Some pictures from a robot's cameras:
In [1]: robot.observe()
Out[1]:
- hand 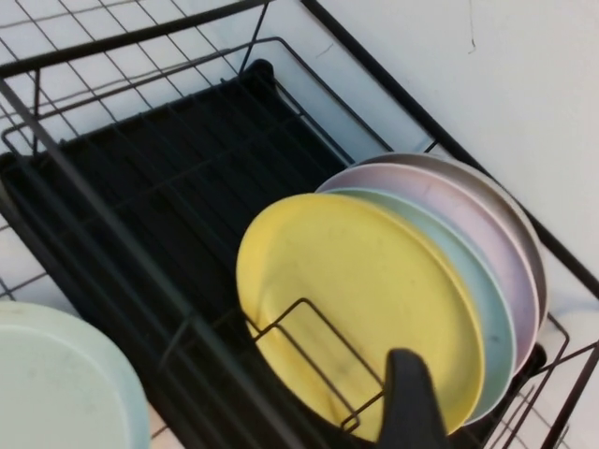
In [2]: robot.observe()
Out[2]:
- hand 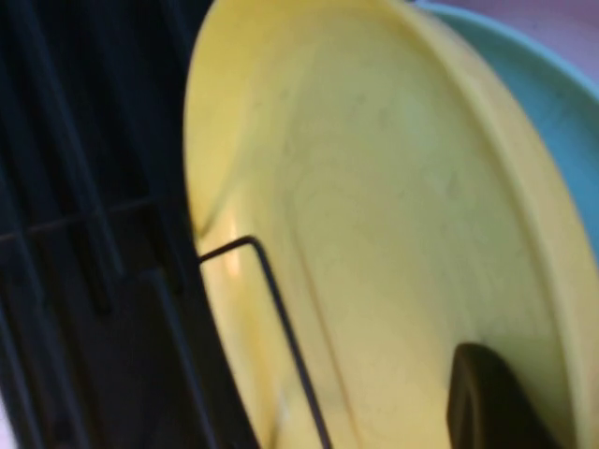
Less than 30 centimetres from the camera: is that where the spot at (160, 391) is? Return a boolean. true
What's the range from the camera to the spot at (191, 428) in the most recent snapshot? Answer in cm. 24.5
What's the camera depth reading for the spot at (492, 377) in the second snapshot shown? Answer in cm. 9.8
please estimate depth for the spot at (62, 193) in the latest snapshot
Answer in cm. 24.3
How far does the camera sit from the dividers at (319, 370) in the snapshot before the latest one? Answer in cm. 42.5
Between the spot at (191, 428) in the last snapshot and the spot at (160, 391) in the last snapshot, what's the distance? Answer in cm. 2.1
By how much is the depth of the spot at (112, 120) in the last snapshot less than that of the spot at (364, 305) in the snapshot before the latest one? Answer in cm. 14.7
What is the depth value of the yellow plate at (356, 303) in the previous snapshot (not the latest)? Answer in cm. 40.7
